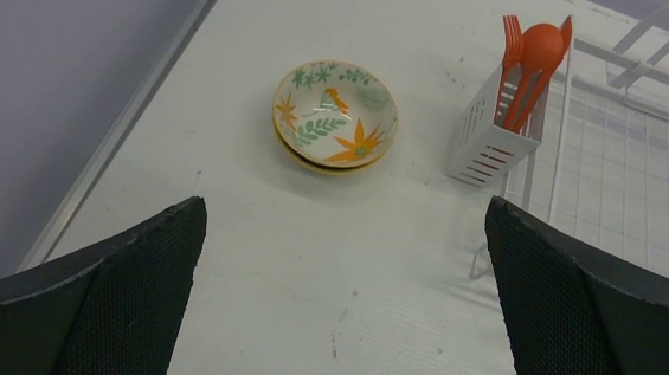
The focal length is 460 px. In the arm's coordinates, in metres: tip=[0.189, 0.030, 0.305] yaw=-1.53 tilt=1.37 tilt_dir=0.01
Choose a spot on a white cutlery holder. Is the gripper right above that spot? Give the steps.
White cutlery holder: pixel (486, 152)
Spot straight below the gripper: (293, 348)
Offset right in the picture ≈ 0.164 m
Offset up in the picture ≈ 0.167 m
Picture right, in the arm's axes = (cos(yaw), sin(yaw)) = (cos(-1.53), sin(-1.53)) = (0.041, -0.999)
Picture up, in the arm's axes = (-sin(yaw), cos(yaw)) = (0.999, 0.041)
Move = offset right × picture right + offset up × picture up = 0.164 × (0.041, -0.999) + 0.167 × (0.999, 0.041) = (0.174, -0.157) m
Goal = tip + move = (0.189, 0.030) + (0.174, -0.157) = (0.363, -0.127) m
Length of the move = √(0.174² + (-0.157)²) = 0.234 m
Lined up (within 0.02 m)? 0.234 ≥ 0.02, so no
